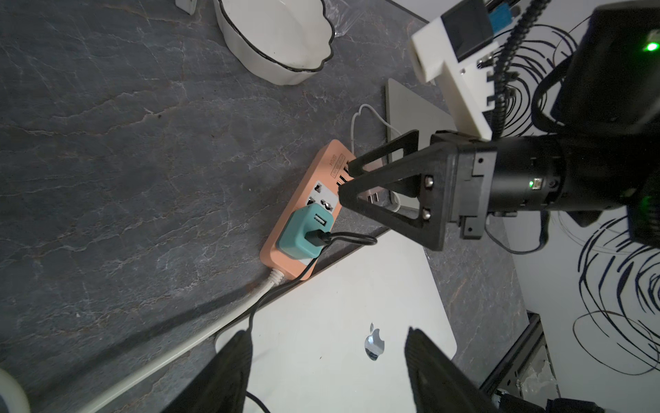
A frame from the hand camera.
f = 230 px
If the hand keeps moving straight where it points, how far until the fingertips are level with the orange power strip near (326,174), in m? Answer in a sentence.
Along where the gripper points, the separation between its tips and the orange power strip near (326,174) is 0.19 m.

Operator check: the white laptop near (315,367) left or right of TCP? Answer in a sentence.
For alignment with the white laptop near (315,367), the direction of travel is left.

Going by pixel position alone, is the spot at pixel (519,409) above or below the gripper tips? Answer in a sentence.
The spot at pixel (519,409) appears below the gripper tips in the photo.

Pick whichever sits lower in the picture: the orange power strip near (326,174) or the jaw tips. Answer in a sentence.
In the picture, the jaw tips appear lower than the orange power strip near (326,174).

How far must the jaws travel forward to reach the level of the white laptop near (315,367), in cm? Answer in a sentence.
The fingertips would come level with the white laptop near (315,367) after a forward move of 8 cm.

